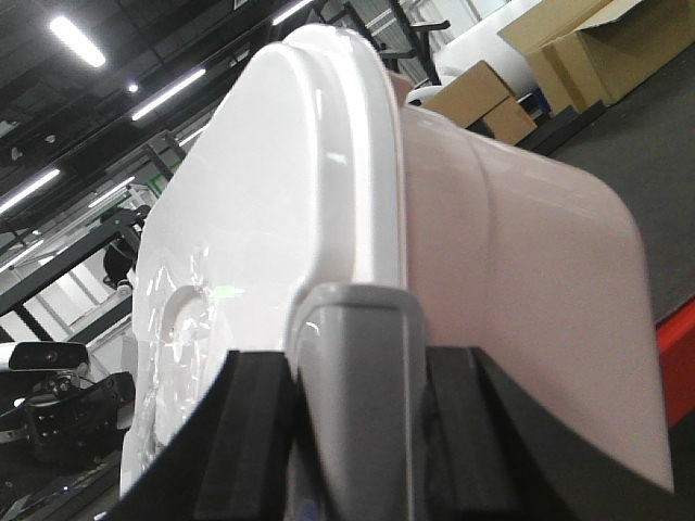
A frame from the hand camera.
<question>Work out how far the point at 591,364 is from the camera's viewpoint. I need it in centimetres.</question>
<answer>About 15.7 cm from the camera.</answer>
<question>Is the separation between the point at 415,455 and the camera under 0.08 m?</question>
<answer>Nope</answer>
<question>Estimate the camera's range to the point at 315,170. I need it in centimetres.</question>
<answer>I'd say 12.2 cm.</answer>
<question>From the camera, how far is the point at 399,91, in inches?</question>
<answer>Estimated at 5.7 in.</answer>
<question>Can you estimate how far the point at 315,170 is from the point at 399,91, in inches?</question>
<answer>Roughly 1.6 in in a straight line.</answer>
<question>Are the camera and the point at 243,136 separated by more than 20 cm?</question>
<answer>Nope</answer>
